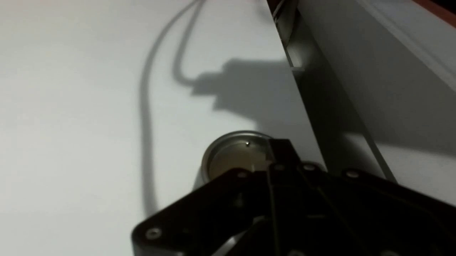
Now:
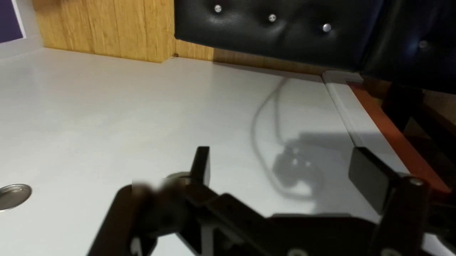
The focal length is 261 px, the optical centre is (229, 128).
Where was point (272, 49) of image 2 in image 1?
out of view
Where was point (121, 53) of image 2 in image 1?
out of view
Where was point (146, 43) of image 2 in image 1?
out of view
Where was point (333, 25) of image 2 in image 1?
out of view
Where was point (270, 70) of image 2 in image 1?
out of view
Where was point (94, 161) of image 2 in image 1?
out of view
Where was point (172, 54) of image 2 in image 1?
out of view
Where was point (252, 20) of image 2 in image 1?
out of view
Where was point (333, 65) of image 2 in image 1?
out of view
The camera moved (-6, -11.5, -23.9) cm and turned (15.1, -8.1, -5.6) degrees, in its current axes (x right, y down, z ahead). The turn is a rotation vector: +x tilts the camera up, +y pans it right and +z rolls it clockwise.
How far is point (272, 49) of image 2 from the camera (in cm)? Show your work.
In image 1: out of view, so can't triangulate
Depth ≈ 69.4 cm
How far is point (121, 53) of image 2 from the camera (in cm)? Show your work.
In image 1: out of view, so can't triangulate
Depth ≈ 125.5 cm
